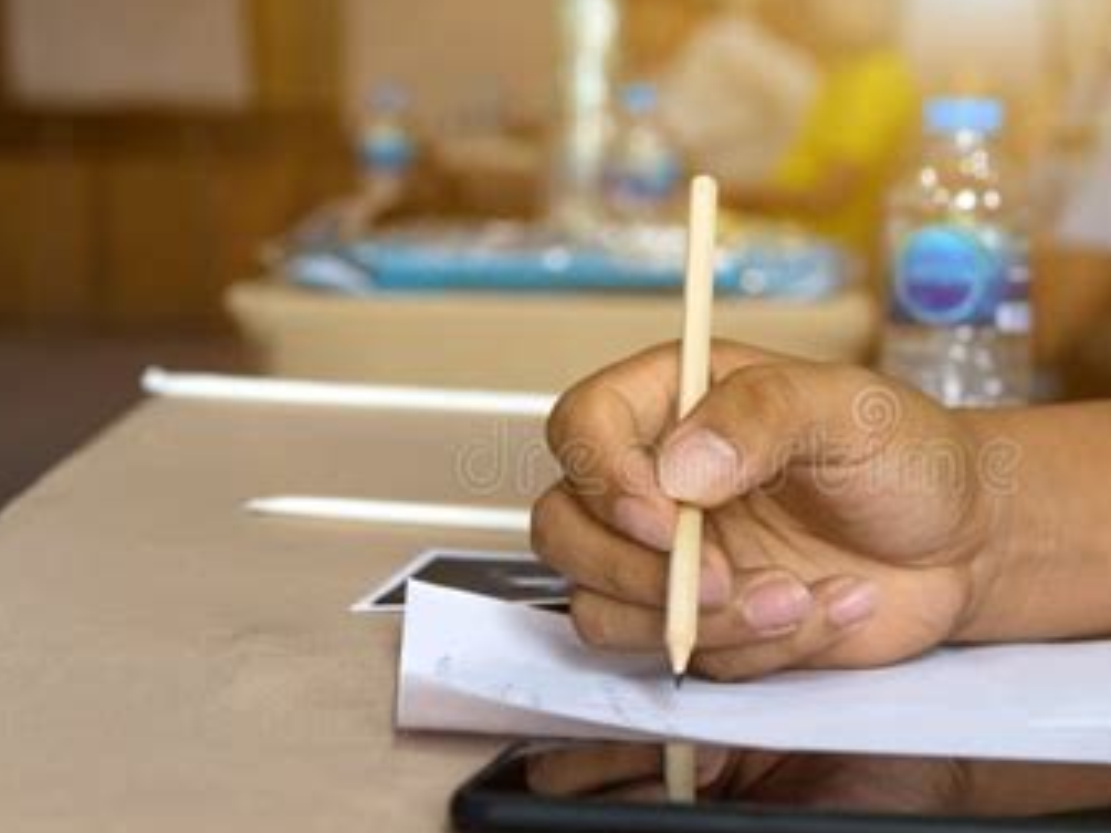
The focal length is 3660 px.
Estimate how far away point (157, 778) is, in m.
0.73
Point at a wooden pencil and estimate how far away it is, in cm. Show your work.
Pixel: (688, 403)
Opposite edges: (681, 681), (701, 177)
Size in pixels = sqrt((701 - 681)**2 + (681 - 177)**2) = 504 px
Real size ~ 10.4 cm
Distance from the camera = focal length * real size / size in pixels = 3660 * 10.4 / 504 = 75.5 cm
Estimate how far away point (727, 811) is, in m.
0.70
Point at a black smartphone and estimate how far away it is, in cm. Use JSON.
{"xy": [867, 804], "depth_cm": 70.2}
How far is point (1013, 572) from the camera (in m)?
0.82
